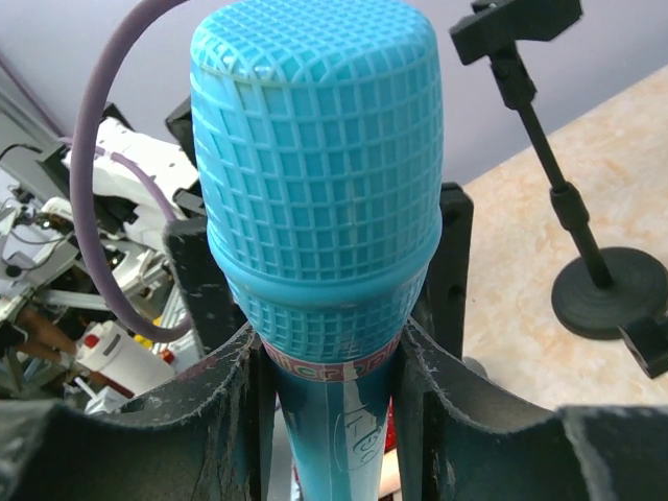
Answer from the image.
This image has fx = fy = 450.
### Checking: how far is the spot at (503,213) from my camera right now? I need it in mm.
638 mm

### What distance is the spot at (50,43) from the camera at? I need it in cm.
66.3 cm

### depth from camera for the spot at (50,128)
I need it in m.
0.736 m

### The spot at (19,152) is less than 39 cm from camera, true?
no

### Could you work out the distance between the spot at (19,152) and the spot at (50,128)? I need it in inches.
3.8 in

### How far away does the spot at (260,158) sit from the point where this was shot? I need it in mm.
69 mm

